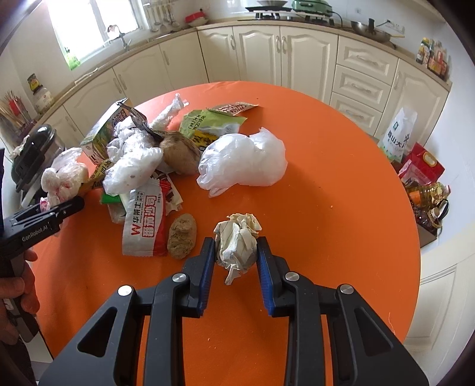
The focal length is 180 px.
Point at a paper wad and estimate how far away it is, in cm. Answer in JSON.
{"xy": [236, 241], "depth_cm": 10.7}
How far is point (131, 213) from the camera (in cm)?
14.8
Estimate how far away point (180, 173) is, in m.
0.188
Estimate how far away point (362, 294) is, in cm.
10.5
